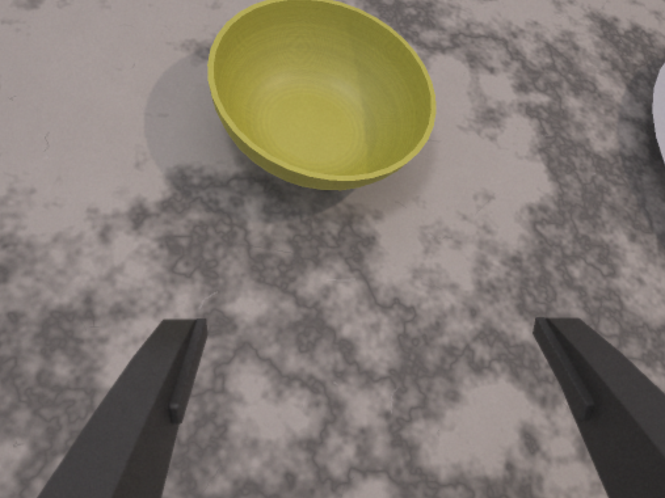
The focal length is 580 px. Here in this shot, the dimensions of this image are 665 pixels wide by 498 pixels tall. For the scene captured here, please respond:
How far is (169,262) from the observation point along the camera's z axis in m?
0.292

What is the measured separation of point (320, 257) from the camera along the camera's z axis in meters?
0.313

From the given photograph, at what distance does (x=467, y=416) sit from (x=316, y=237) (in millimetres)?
122

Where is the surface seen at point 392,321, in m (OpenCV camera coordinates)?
(0.032, 0.039, 0.307)

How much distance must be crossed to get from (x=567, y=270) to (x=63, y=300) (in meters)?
0.279

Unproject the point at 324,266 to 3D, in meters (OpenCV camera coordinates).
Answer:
(-0.004, 0.010, 0.312)

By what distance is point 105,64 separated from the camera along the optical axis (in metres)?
0.333

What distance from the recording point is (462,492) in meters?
0.278

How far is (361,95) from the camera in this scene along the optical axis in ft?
1.174

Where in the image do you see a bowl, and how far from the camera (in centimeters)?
(320,92), 35.8 centimeters

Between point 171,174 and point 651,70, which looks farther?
point 651,70

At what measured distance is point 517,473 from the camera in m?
0.288

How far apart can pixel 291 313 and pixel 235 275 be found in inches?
1.37

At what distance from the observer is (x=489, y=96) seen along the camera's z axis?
0.399 meters

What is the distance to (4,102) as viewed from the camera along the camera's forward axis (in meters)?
0.307

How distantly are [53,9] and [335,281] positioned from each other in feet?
0.763
